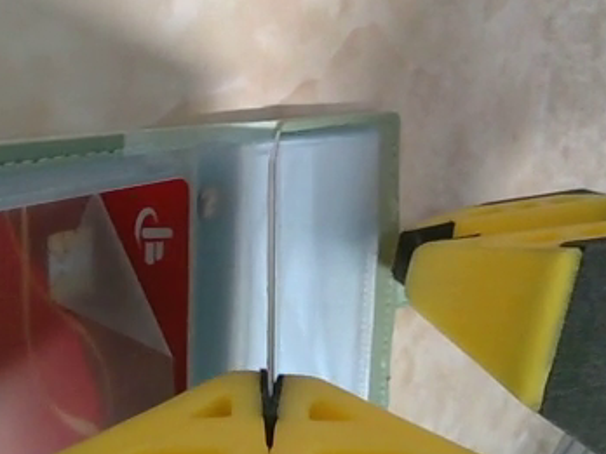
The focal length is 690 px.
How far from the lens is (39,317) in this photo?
0.345ft

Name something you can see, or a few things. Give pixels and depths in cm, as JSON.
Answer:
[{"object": "red card", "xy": [53, 313], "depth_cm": 10.7}]

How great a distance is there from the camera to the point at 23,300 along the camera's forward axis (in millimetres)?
102

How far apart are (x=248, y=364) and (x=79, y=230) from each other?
60mm

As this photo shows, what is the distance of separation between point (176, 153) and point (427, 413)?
0.571 ft

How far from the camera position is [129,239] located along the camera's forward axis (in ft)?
0.392

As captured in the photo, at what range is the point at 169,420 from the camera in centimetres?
7.8

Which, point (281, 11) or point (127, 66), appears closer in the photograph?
point (127, 66)

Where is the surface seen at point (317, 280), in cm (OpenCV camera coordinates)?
(0.3, 1.3, 17.7)

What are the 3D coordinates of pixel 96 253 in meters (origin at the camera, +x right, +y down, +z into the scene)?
(-0.034, 0.004, 0.113)

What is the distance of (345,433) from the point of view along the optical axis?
0.076 meters

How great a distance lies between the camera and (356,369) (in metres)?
0.200

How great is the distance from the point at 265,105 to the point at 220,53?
0.064 ft

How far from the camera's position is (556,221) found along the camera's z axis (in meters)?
0.192

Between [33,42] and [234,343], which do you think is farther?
[234,343]

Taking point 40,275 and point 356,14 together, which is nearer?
point 40,275

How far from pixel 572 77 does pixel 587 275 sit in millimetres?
237

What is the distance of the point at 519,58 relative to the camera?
28.4 cm
